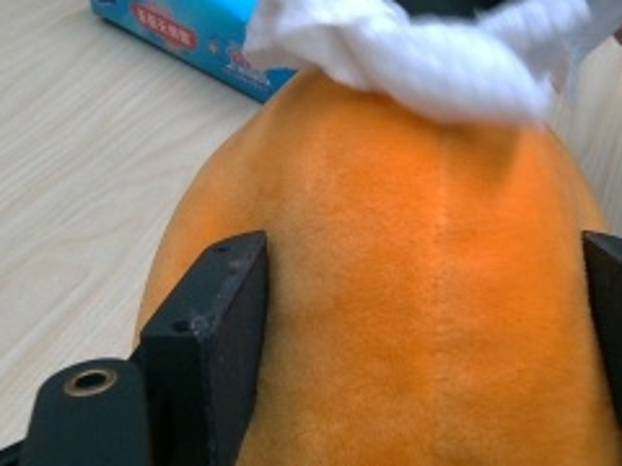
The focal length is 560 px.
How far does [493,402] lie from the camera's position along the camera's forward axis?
0.074m

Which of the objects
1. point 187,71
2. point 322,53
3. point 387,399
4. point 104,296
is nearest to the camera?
point 387,399

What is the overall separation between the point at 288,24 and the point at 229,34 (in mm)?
205

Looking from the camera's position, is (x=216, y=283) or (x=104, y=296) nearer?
(x=216, y=283)

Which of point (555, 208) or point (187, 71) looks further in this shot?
point (187, 71)

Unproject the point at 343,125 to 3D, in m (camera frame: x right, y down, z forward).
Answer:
(0.005, -0.017, 0.090)

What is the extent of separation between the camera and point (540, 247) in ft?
0.273

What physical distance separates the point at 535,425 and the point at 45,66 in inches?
13.89

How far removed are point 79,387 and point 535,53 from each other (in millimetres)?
89

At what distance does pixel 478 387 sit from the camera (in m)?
0.075

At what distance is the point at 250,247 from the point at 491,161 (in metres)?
0.040

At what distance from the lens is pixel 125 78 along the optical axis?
33.4 cm

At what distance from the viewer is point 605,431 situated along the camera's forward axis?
77 mm

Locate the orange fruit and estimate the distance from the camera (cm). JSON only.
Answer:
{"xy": [408, 340], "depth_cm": 7.7}

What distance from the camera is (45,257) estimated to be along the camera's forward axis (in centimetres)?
23.5

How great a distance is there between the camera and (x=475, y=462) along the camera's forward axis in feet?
0.235

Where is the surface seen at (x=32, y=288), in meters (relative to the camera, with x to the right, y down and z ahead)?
(-0.104, 0.021, 0.223)

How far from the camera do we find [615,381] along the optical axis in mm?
79
